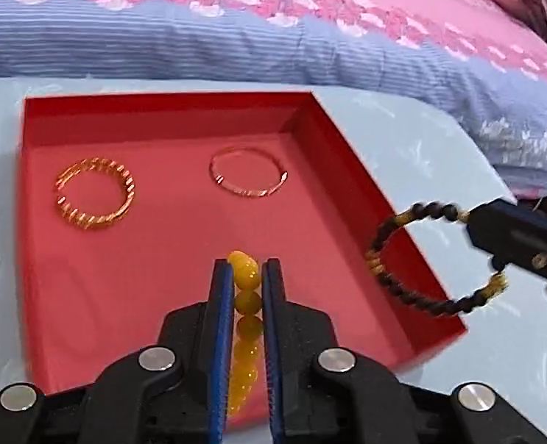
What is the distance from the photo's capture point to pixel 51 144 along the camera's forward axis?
0.32 m

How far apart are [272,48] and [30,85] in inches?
10.23

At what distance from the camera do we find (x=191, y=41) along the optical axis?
438 mm

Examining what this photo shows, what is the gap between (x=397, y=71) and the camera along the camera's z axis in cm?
53.9

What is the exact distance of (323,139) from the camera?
375mm

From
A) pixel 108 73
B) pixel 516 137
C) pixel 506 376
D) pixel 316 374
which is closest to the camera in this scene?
pixel 316 374

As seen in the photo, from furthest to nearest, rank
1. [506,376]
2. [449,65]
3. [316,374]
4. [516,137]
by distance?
[516,137] → [449,65] → [506,376] → [316,374]

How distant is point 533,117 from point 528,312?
0.42 metres

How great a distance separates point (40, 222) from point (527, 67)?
82.2 cm

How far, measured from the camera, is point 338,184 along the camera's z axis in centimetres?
36.4

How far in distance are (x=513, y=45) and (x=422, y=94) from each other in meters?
0.40

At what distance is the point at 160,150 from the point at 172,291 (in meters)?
0.13

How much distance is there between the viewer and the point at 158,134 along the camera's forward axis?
35.2 cm

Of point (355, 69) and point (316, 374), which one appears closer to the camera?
point (316, 374)

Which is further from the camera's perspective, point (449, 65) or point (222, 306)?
point (449, 65)

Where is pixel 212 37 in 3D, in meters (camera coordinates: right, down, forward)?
(-0.063, -0.192, 0.443)

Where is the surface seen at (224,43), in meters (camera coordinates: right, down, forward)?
(-0.051, -0.188, 0.450)

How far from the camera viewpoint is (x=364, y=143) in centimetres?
43.6

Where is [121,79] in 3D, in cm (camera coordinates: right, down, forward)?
(-16.0, -14.8, 44.1)

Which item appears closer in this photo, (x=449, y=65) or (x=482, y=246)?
(x=482, y=246)

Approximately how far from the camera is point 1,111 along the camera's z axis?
1.072 ft

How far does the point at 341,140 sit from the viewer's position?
354mm

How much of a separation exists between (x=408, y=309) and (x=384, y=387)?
0.815ft
